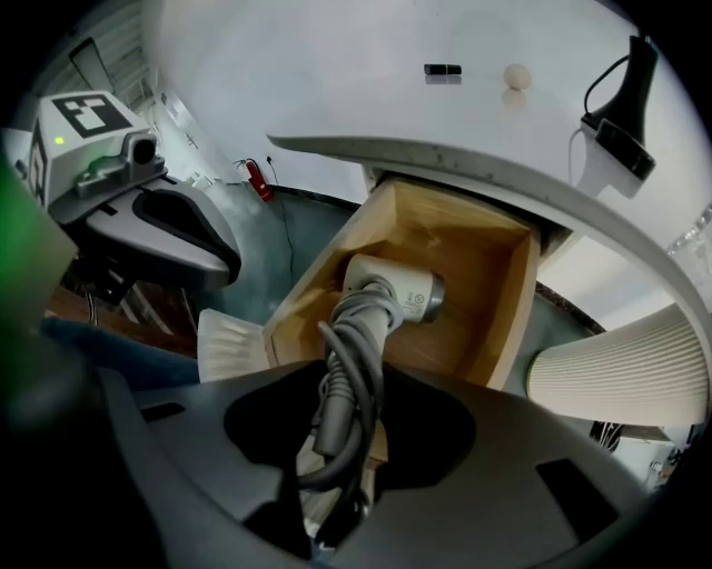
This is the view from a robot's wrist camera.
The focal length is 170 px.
(1) Camera-to-spot at pixel 204,275 range?
Solution: 3.2 in
(2) Please tell me whether the spot at pixel 246,323 or the spot at pixel 453,199 is farther from the camera.
Solution: the spot at pixel 453,199
(3) Camera distance of the spot at pixel 253,165?
Solution: 49.0 in
(4) Estimate how far from the lens the spot at pixel 334,379 is.
Solution: 3.2 in
